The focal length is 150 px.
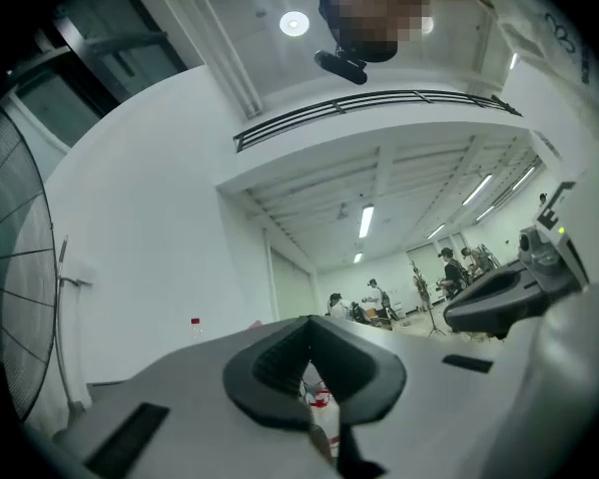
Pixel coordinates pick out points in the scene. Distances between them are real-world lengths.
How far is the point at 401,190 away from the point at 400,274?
12.602 ft

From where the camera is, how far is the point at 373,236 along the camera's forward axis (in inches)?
166.05

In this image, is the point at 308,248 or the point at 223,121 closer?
the point at 223,121

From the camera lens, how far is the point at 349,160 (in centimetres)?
176.0

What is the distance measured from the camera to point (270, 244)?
291.8cm

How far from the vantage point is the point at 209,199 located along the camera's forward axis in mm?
1345

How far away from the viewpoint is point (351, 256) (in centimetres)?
533.1

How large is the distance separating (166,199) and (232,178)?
717mm

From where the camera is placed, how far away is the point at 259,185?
194.3 centimetres

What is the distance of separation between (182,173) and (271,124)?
5.576 ft

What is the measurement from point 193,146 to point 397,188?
3089 millimetres

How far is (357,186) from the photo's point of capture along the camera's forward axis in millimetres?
2228

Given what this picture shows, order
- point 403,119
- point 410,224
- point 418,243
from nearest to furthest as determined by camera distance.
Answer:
point 403,119
point 410,224
point 418,243

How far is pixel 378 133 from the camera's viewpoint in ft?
3.924

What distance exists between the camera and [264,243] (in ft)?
7.854

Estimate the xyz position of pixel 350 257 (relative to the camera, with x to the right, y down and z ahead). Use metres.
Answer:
(1.860, 0.651, 5.357)

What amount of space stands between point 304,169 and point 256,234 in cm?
113.3

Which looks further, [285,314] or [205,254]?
[285,314]

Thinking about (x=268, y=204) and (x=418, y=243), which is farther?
(x=418, y=243)

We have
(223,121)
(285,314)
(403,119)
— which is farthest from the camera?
(285,314)

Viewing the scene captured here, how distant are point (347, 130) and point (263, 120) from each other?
2152 mm

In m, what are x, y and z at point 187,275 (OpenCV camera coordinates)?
(-0.789, 0.250, 0.921)

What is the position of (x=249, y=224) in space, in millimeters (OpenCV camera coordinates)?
(-693, -202, 2055)
